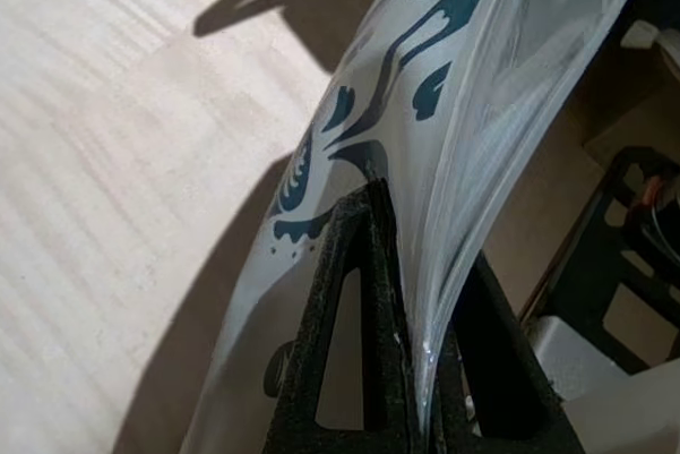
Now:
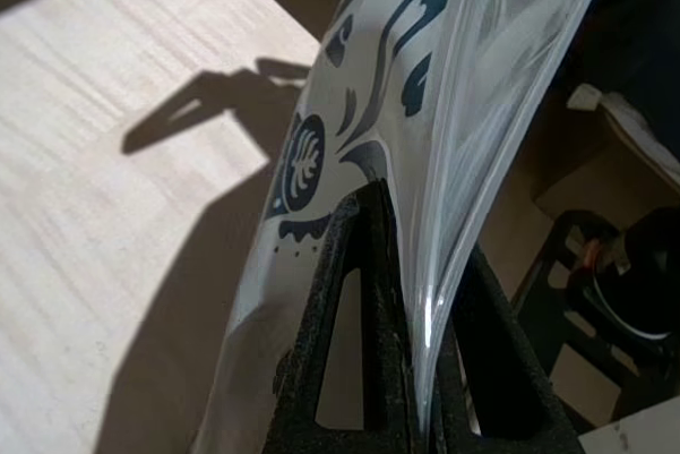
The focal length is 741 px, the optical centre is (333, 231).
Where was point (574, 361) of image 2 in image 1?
[630, 301]
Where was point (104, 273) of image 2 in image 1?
[152, 196]
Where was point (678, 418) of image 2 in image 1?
out of view
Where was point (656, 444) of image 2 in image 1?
out of view
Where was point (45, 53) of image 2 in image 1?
out of view
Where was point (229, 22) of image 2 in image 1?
out of view
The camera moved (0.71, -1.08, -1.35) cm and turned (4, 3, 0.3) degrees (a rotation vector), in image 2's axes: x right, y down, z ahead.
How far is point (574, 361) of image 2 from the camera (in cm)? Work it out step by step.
Same point in image 1: (630, 301)
Lens distortion: small
Corrected for the turn = (630, 301) rotated by (-4, -3, -0.3) degrees = (589, 350)
Parallax in x = 589 - 574 = 15 px
Pixels from centre = 589 - 333 = 256 px
Depth = (focal length · move right - pixels from centre · move ahead) / parallax = (741 · 0.71 - 256 · (-1.35)) / 15 = (526.11 - (-345.6)) / 15 = 871.71 / 15 = 58.1 cm
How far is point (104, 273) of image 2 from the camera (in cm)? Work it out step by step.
Same point in image 1: (152, 196)
Lens distortion: small
Corrected for the turn = (152, 196) rotated by (-4, -3, -0.3) degrees = (110, 249)
Parallax in y = 249 - 273 = -24 px
Pixels from centre = 249 - 231 = 18 px
Depth = (focal length · move down - pixels from centre · move ahead) / parallax = (741 · (-1.08) - 18 · (-1.35)) / (-24) = (-800.28 - (-24.3)) / (-24) = -775.98 / (-24) = 32.3 cm
